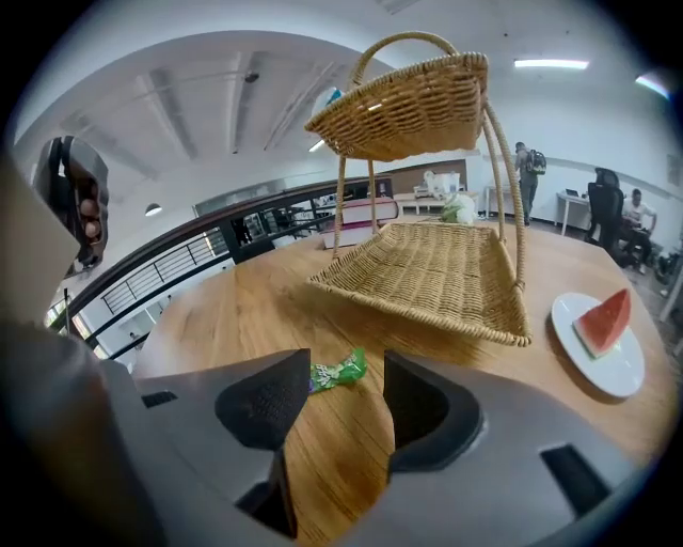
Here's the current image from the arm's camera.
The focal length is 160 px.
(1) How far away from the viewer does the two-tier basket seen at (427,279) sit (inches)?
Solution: 8
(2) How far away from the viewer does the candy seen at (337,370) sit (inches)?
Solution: 5
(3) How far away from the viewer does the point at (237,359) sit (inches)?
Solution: 7
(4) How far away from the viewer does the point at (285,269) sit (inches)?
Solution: 16
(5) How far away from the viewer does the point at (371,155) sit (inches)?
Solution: 6
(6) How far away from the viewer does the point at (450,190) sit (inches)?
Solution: 50
